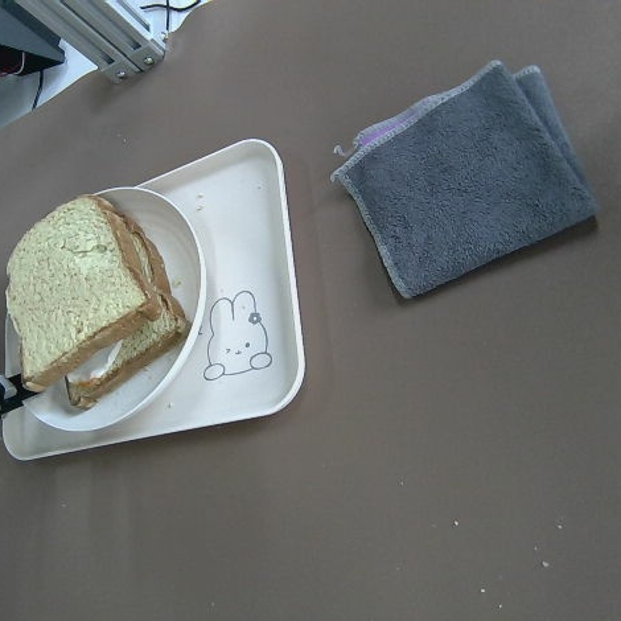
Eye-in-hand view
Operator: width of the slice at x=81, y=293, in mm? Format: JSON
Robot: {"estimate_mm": 121}
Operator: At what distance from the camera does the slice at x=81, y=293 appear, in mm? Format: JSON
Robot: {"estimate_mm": 471}
